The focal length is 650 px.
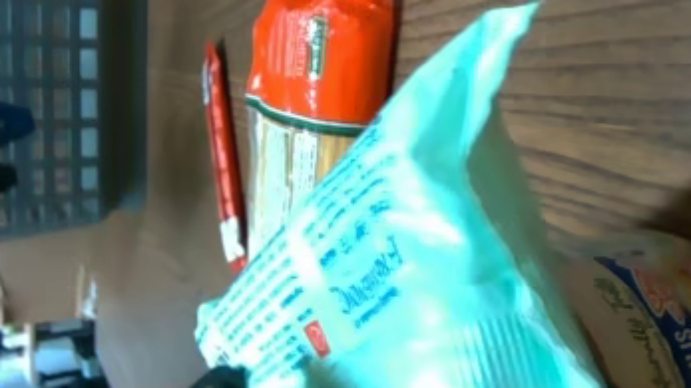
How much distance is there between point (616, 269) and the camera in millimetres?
122

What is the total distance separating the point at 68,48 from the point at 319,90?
422mm

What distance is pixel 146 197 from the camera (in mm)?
668

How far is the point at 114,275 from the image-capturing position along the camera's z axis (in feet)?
2.75

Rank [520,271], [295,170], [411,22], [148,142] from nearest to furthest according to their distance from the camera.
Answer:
[520,271], [411,22], [295,170], [148,142]

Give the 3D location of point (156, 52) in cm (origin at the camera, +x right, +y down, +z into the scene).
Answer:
(-17.3, -13.2, 61.4)

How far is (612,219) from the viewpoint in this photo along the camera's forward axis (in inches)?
6.73

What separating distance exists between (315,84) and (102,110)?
0.43 meters

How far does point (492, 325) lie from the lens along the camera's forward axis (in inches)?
3.00

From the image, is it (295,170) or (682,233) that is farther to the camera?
(295,170)

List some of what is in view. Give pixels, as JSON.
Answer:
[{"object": "mint-green crinkly pouch", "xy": [419, 329]}]

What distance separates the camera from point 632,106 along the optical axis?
163 millimetres

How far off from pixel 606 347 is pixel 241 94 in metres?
0.34

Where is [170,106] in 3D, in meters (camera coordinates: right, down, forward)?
(-0.150, -0.077, 0.578)

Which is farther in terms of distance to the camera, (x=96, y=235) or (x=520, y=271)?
(x=96, y=235)

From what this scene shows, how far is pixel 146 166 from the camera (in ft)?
2.17

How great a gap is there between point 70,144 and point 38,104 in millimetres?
44

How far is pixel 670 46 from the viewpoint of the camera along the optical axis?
0.15 metres
